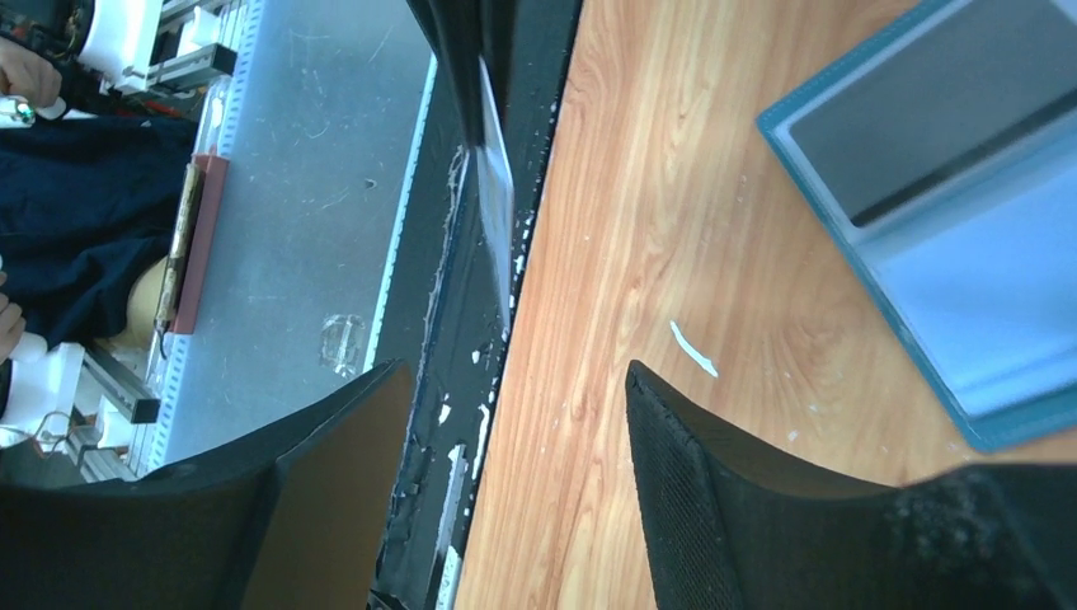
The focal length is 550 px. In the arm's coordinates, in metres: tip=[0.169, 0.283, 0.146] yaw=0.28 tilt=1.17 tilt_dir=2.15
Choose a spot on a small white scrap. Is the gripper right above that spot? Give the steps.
Small white scrap: at (697, 356)
Spot straight below the gripper: (686, 391)
Gap right in the image: about 0.007 m
Gap up in the image: about 0.016 m
Image right, in the arm's axes = (cos(yaw), sin(yaw)) = (cos(0.28), sin(0.28)) = (0.961, 0.276)
Image up, in the arm's axes = (-sin(yaw), cos(yaw)) = (-0.276, 0.961)
Move = gap right * image right + gap up * image up = 0.007 * (0.961, 0.276) + 0.016 * (-0.276, 0.961) = (0.002, 0.017) m
New position = tip + move = (0.169, 0.283) + (0.002, 0.017) = (0.171, 0.300) m
Length of the move = sqrt(0.002^2 + 0.017^2) = 0.017 m
Lined up (within 0.02 m)? 0.017 < 0.02, so yes
